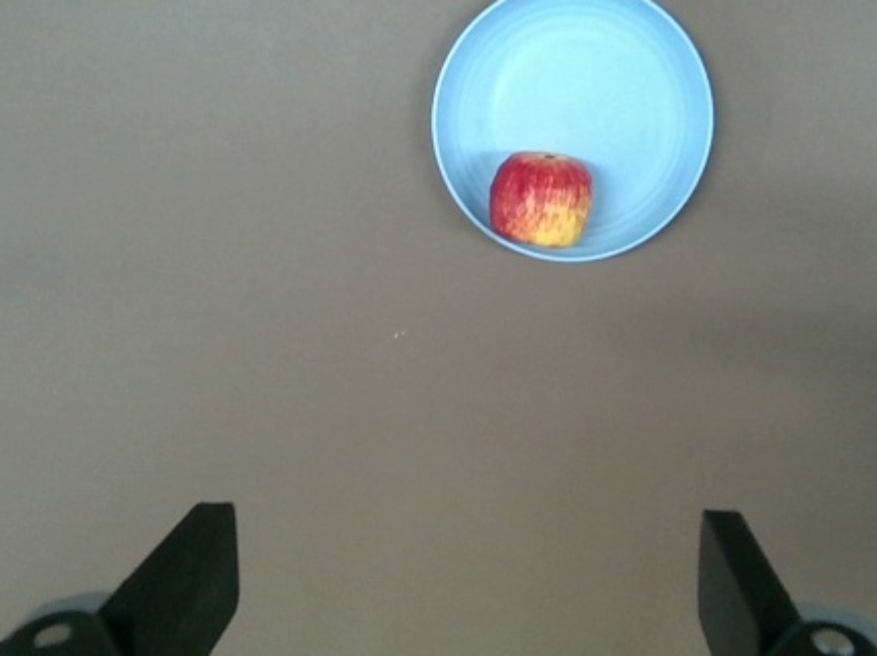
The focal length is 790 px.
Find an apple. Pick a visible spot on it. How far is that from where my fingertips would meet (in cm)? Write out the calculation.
Where the fingertips would meet: pixel (469, 556), depth ≈ 16.4 cm
Apple: pixel (541, 197), depth ≈ 52.6 cm
Forward = object depth - fingertip depth = 52.6 - 16.4 = 36.2 cm
Right of the fingertips ≈ 2.6 cm
Down from the fingertips ≈ -10.4 cm
Straight-line distance = sqrt(forward^2 + right^2 + down^2) = sqrt(36.2^2 + 2.6^2 + (-10.4)^2) = 37.8 cm
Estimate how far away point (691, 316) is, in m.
0.607
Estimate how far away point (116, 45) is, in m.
0.589
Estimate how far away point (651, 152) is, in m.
0.575
